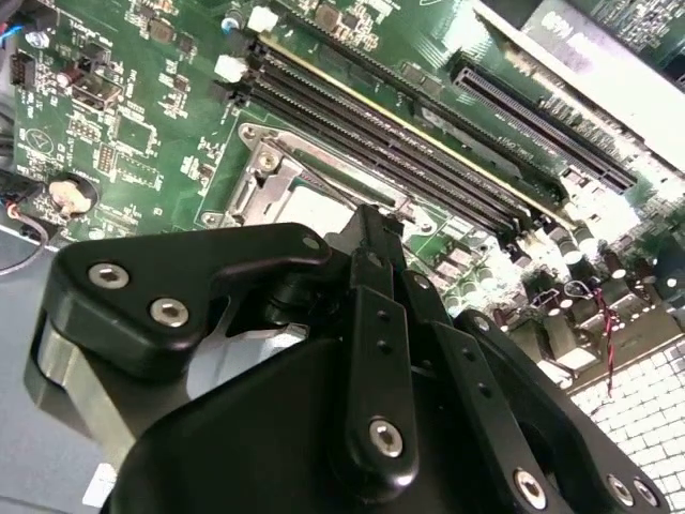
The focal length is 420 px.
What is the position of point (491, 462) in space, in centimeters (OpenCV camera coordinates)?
(2.4, 3.3, 6.7)

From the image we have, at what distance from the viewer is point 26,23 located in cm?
14.7

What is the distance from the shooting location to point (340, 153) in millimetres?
185

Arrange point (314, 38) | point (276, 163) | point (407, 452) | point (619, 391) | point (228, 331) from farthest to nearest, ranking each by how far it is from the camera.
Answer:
point (619, 391), point (276, 163), point (314, 38), point (228, 331), point (407, 452)

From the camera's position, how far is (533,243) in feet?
0.612

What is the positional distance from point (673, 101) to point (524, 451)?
0.273ft

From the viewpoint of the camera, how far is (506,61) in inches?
6.09

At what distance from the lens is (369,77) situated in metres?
0.150

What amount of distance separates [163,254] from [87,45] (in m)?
0.133

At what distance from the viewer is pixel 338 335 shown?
0.091 metres

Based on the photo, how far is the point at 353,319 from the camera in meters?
0.087

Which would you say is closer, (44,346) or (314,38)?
(44,346)

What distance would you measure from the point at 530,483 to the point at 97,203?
22.7 cm

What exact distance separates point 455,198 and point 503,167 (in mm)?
35

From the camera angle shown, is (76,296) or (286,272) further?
(286,272)

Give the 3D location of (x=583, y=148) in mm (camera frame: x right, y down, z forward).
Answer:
(95, -42, 164)

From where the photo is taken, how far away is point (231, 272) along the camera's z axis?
0.290ft

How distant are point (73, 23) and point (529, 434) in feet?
0.671

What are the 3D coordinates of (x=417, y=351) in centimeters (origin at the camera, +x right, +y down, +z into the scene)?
(1.9, 2.3, 10.2)

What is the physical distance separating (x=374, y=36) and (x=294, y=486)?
0.486ft

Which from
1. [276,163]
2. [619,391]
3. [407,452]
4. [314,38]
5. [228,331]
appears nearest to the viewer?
[407,452]

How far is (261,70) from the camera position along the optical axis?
16.0 centimetres
